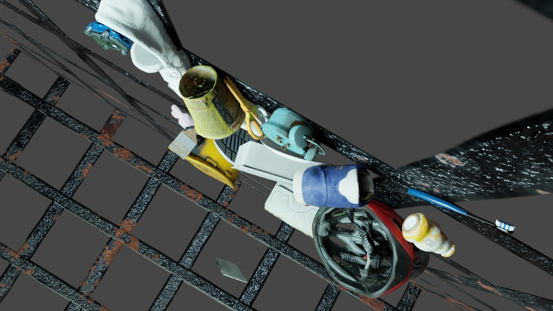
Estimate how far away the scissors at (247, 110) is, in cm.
68.0
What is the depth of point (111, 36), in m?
0.724
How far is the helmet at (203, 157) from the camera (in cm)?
123.3
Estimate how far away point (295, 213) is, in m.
1.186
